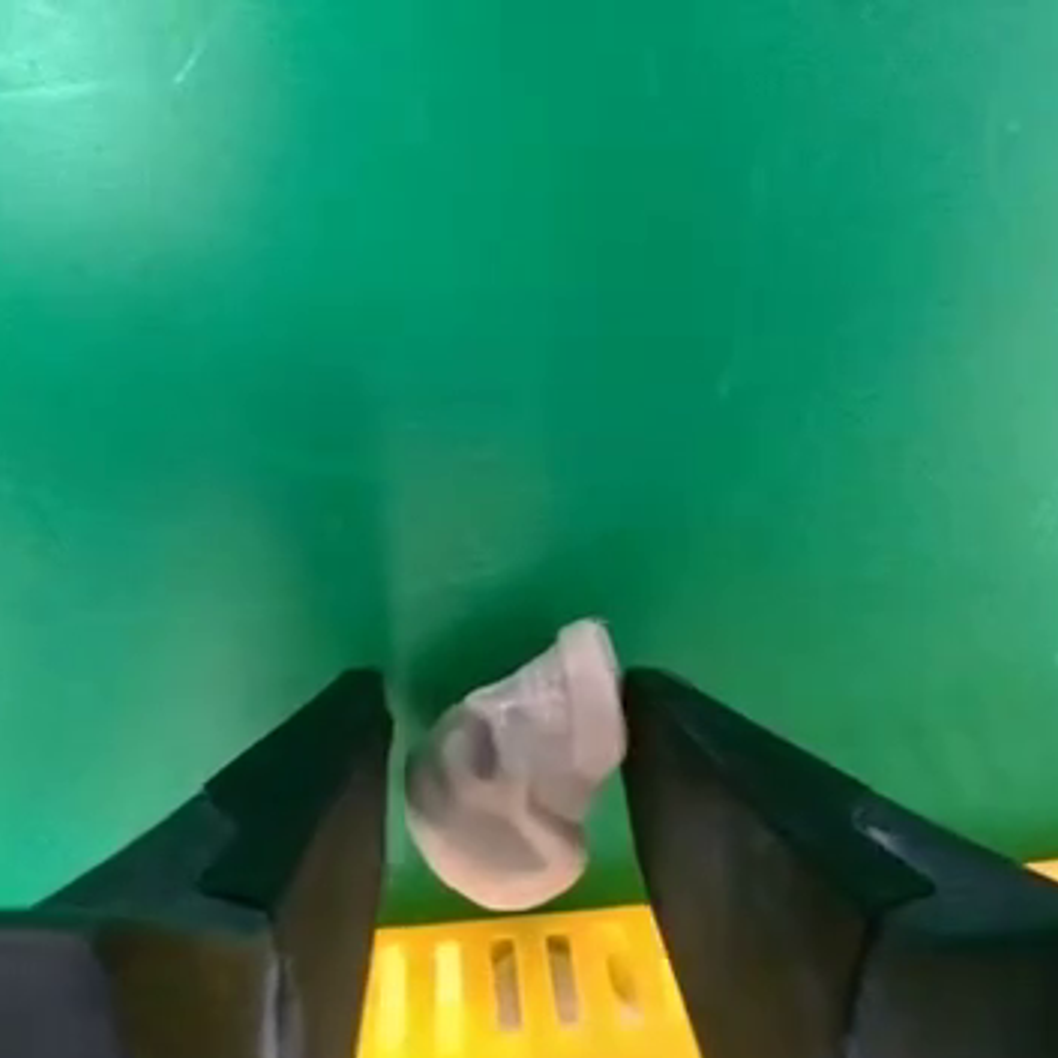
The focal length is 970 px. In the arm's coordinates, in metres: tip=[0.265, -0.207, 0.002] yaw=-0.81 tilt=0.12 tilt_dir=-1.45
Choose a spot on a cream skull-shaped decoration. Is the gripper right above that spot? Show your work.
Cream skull-shaped decoration: at (514, 771)
Spot straight below the gripper: (502, 716)
Error right in the image: about -0.001 m
Error up in the image: about 0.001 m
Image right, in the arm's axes = (cos(yaw), sin(yaw)) = (cos(-0.81), sin(-0.81)) = (0.689, -0.724)
Image up, in the arm's axes = (-sin(yaw), cos(yaw)) = (0.724, 0.689)
Move = error right * image right + error up * image up = -0.001 * (0.689, -0.724) + 0.001 * (0.724, 0.689) = (0.000, 0.001) m
Target = tip + move = (0.265, -0.207) + (0.000, 0.001) = (0.265, -0.206) m
Distance to move = sqrt(0.000^2 + 0.001^2) = 0.001 m
Lined up (within 0.02 m)? 0.001 < 0.02, so yes
